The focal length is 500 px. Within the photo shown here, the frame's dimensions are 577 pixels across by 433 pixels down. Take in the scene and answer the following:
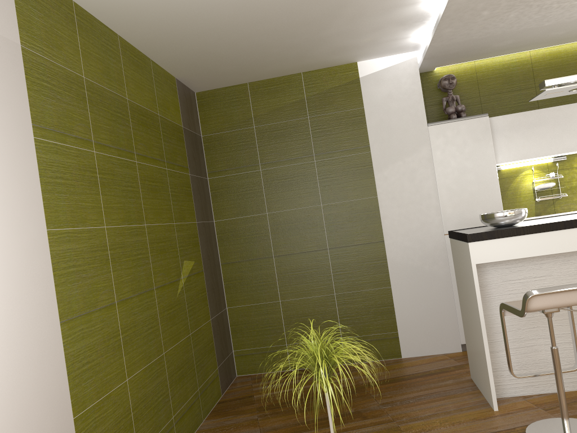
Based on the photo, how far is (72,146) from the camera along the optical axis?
2518mm

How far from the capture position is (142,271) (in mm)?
3091

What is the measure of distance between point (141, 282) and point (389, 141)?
2.61 meters

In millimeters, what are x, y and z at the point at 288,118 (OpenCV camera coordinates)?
(3, -925, 4699)

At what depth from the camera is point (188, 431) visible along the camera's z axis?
3.43m

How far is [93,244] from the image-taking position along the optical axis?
8.46 ft

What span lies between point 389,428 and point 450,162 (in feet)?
7.92

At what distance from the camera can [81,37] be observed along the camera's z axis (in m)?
2.78

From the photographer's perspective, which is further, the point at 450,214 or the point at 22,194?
the point at 450,214

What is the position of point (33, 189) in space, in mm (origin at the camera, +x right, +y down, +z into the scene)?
(-1102, -116, 2160)

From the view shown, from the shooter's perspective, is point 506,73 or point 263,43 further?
point 506,73

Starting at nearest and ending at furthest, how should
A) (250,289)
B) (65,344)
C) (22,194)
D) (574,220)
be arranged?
1. (22,194)
2. (65,344)
3. (574,220)
4. (250,289)

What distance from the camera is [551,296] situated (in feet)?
8.34

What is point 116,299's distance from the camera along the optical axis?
8.95ft

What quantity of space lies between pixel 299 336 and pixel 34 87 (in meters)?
3.22

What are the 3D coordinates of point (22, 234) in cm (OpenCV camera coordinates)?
(-109, 7, 204)

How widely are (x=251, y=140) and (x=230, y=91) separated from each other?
0.51 m

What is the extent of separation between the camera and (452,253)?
3806mm

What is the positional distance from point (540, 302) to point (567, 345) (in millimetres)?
1019

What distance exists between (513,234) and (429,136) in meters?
1.62

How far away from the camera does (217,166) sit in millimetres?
4795

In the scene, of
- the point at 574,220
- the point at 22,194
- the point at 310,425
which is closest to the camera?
the point at 22,194

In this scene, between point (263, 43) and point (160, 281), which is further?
point (263, 43)
